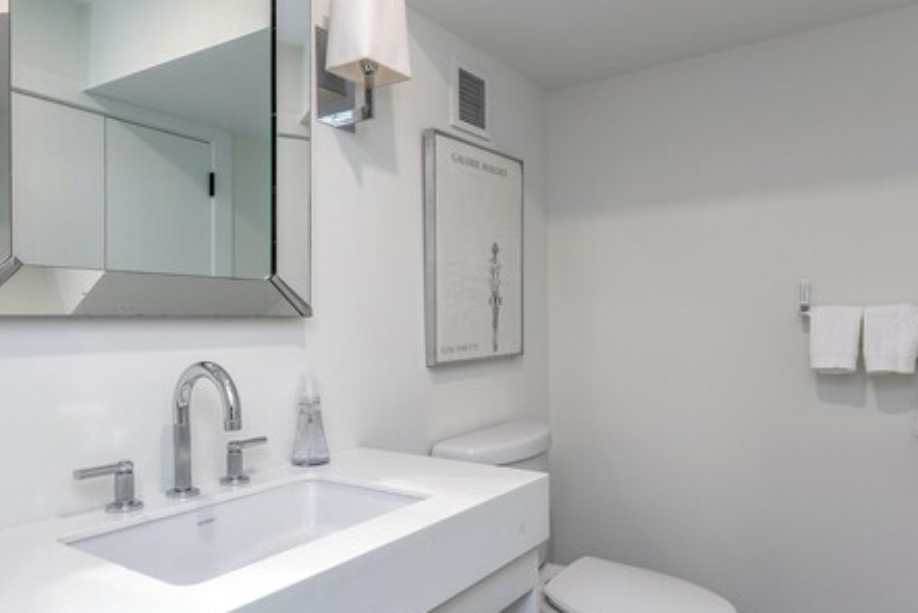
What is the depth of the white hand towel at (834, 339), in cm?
181.5
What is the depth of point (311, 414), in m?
1.399
